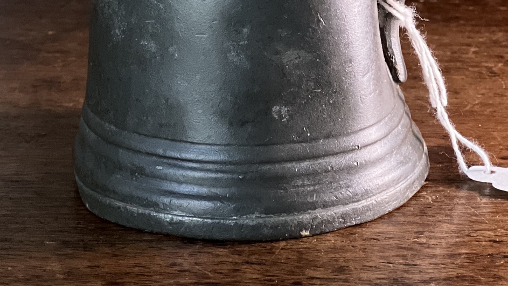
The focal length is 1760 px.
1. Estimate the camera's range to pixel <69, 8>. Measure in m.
Approximately 0.684 meters
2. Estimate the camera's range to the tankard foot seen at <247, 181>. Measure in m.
Approximately 0.487 meters
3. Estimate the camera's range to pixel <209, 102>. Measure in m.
Approximately 0.484 meters
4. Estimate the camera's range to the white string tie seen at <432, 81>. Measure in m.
Approximately 0.538 meters
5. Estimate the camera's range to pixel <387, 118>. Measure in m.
Approximately 0.510 meters
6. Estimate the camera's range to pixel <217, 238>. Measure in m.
Approximately 0.488 meters
